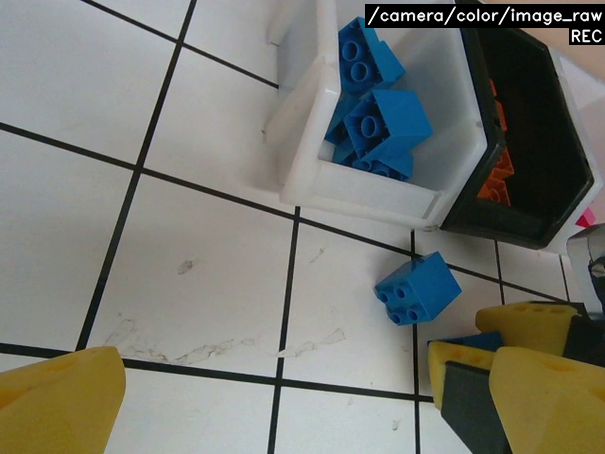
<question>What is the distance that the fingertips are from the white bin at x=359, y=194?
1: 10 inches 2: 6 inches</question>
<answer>2: 6 inches</answer>
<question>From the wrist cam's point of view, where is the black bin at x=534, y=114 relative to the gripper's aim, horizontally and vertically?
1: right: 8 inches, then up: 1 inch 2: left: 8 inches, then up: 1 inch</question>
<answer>1: right: 8 inches, then up: 1 inch</answer>
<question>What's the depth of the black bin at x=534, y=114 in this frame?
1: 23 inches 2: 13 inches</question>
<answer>2: 13 inches</answer>
